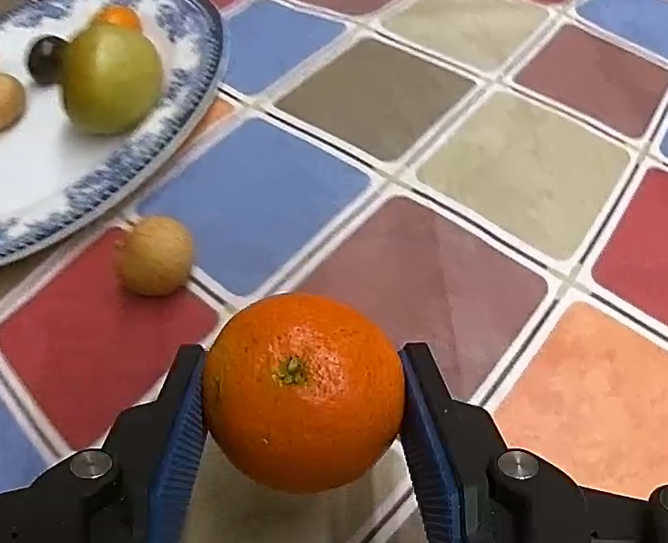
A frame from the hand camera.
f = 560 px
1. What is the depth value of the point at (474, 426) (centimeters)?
9.0 centimeters.
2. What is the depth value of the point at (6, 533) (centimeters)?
6.4 centimeters.
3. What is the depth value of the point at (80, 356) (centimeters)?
17.6 centimeters.
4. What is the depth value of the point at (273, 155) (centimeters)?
21.9 centimeters.
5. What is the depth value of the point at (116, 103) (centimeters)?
20.6 centimeters.
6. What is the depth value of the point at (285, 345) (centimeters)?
10.0 centimeters.
